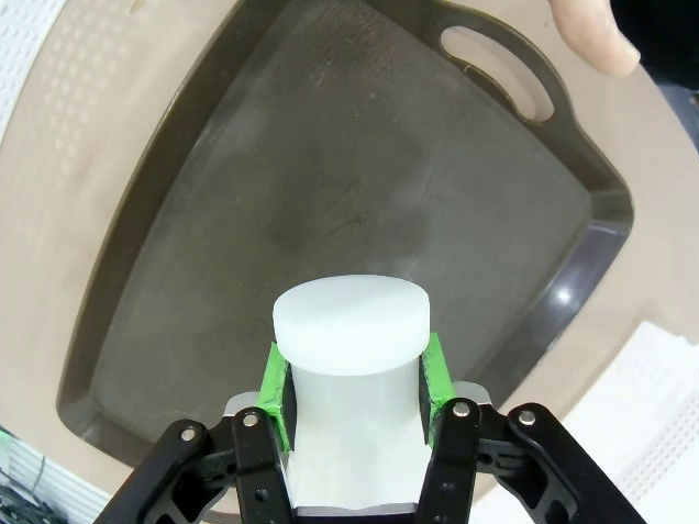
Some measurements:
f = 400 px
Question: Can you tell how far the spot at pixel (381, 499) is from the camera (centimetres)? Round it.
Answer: 13

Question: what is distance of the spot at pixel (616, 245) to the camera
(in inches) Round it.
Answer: 9

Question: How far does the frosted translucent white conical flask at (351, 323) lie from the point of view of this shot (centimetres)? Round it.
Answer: 12

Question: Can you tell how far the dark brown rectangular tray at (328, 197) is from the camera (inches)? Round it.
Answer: 9

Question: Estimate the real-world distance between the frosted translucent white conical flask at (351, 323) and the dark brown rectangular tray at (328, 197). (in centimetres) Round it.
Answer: 13

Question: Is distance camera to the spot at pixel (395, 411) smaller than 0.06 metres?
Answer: No.

